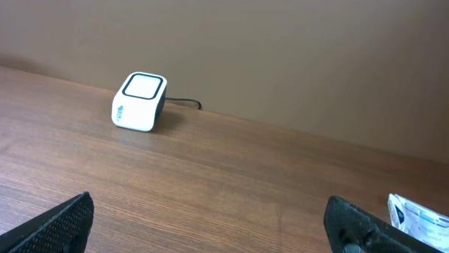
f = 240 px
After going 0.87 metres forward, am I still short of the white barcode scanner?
no
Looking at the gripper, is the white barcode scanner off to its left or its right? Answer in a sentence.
The side of the gripper that the white barcode scanner is on is the left.
